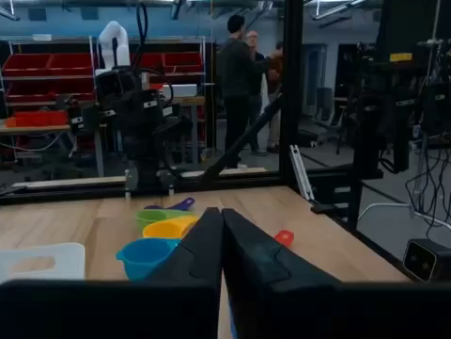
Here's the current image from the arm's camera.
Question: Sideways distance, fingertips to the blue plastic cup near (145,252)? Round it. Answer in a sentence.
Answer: The horizontal offset in the image from the tool tip to the blue plastic cup near (145,252) is 9 centimetres left.

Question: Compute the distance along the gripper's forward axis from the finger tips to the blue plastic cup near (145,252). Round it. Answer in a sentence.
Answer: In the pointing direction, the distance still to close between the jaws and the blue plastic cup near (145,252) is 28 centimetres.

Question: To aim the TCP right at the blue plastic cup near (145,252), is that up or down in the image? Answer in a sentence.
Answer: Pointing the TCP at the blue plastic cup near (145,252) means moving it in the image down.

